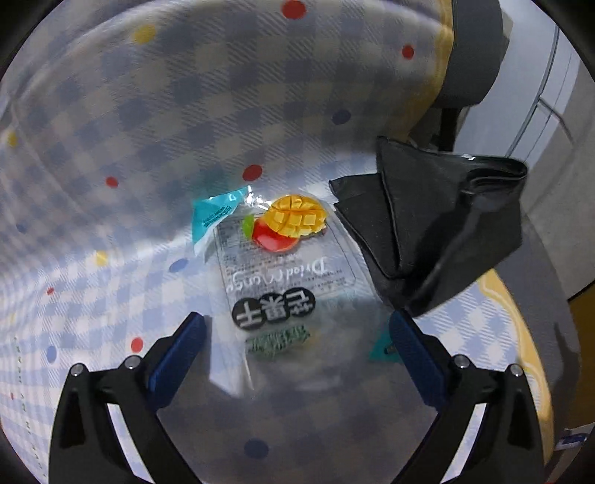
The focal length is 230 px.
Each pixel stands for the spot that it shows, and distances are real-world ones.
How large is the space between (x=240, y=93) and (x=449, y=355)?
15.9 cm

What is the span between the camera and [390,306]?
0.420 feet

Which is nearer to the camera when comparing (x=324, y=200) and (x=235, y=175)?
(x=235, y=175)

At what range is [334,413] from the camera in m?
0.093

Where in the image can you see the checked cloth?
(111, 123)

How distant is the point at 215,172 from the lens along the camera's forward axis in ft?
0.455

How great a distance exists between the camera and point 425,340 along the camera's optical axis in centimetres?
8.0

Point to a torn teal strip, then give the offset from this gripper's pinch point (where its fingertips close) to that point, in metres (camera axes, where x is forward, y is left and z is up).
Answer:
(214, 214), offset (0.017, 0.056, 0.060)

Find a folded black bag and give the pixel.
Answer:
(439, 231)

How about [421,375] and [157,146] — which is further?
[157,146]

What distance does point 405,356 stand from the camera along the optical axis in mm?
90

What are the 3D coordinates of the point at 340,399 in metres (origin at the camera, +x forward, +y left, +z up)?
(0.098, -0.022, -0.075)

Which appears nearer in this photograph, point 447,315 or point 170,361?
point 170,361

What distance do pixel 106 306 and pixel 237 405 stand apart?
4.62 inches

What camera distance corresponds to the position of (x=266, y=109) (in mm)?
117

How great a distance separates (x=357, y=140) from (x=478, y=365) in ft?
0.628

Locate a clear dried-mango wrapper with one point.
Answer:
(282, 268)

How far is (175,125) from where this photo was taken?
9.9 cm

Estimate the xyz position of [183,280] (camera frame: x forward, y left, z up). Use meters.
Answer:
(0.132, 0.072, -0.018)

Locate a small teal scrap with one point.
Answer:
[383,348]

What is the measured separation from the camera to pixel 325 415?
9.3 cm

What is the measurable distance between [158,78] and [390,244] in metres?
0.162
